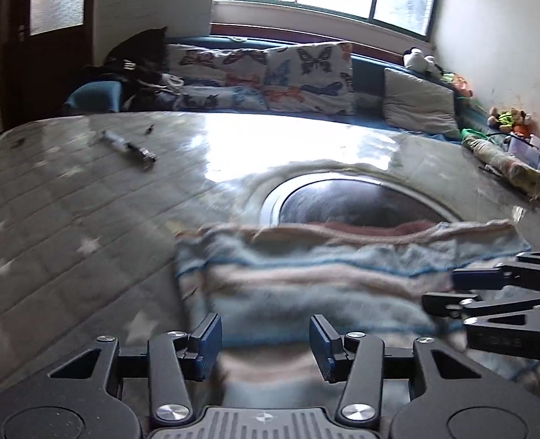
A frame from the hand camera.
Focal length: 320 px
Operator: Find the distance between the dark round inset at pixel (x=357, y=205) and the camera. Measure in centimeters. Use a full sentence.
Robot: The dark round inset at pixel (x=357, y=205) appears at a camera distance of 35.6 cm.
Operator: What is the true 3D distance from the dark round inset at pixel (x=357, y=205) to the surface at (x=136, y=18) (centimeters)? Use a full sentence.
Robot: As the crow flies, the dark round inset at pixel (x=357, y=205) to the surface at (x=136, y=18) is 201.1 cm.
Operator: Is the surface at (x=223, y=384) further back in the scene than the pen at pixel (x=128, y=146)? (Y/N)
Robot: N
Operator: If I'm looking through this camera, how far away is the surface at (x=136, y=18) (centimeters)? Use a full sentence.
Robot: The range from the camera to the surface at (x=136, y=18) is 159.7 cm.
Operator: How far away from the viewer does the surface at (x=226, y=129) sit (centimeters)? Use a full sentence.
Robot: From the lens, the surface at (x=226, y=129) is about 49.1 cm away.
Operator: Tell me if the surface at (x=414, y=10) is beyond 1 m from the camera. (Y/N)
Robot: Y
